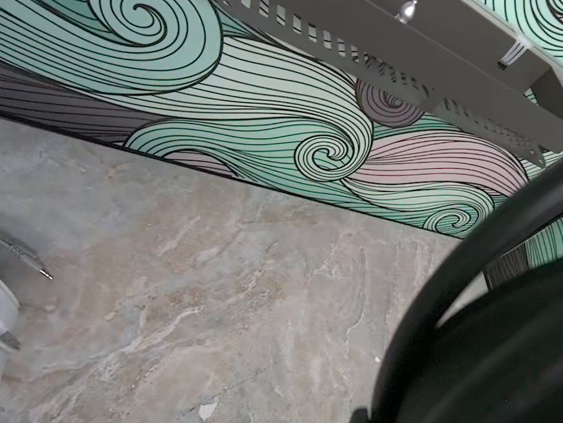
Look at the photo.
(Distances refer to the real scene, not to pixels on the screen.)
**Question:** How much is the distance from the spot at (280,412) to the spot at (190,339)?
**Answer:** 13.7 centimetres

**Question:** Which has the larger depth value, the spot at (502,43) or the spot at (190,339)?
**Answer:** the spot at (190,339)

**Question:** The spot at (176,202) — depth?
**Answer:** 60.6 centimetres

**Question:** Can you tell how far the spot at (227,235) is from the camera?
**Answer:** 61.0 centimetres

**Question:** The spot at (280,412) is further than the spot at (440,29) by how much?
**Answer:** 8.8 centimetres

**Question:** What depth does the camera see the spot at (378,103) at?
**Answer:** 57.2 centimetres

